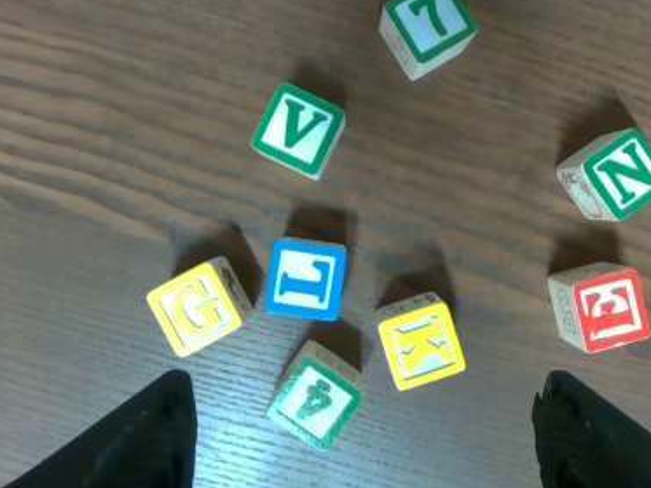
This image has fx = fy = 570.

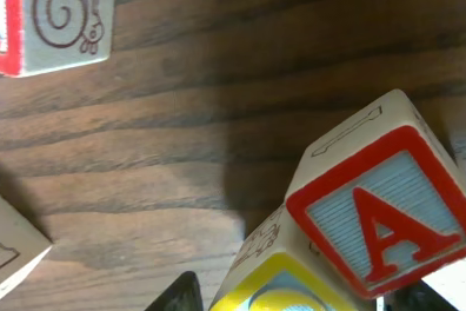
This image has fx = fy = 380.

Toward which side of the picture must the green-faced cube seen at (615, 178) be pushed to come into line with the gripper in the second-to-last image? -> left
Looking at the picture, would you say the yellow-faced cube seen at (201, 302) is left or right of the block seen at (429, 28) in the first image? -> left
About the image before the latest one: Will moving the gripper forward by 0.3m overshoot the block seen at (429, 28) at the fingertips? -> yes
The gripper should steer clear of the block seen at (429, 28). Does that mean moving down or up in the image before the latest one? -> down
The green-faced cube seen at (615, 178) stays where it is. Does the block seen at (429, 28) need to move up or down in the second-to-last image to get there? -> down
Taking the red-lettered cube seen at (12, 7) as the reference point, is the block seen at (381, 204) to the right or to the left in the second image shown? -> right
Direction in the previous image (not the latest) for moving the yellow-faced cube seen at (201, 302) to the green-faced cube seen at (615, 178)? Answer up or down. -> up
